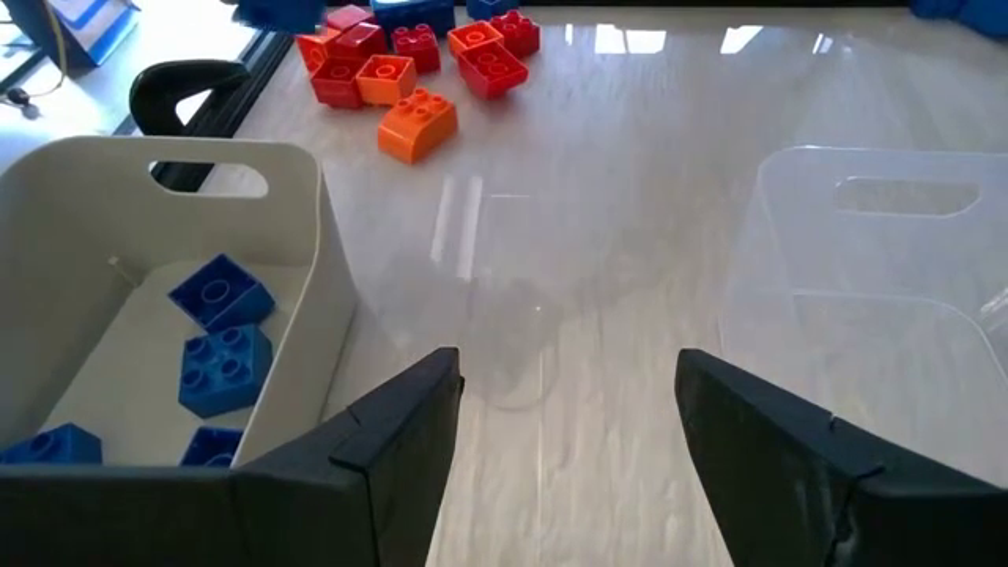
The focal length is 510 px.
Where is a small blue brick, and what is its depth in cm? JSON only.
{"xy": [229, 355], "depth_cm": 22.2}
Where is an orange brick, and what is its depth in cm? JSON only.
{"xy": [418, 125], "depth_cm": 32.5}
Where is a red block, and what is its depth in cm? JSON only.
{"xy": [492, 70], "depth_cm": 35.9}
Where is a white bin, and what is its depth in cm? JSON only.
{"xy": [106, 237], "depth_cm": 25.2}
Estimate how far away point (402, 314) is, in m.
0.262
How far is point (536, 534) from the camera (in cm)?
19.8
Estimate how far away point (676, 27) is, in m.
0.419
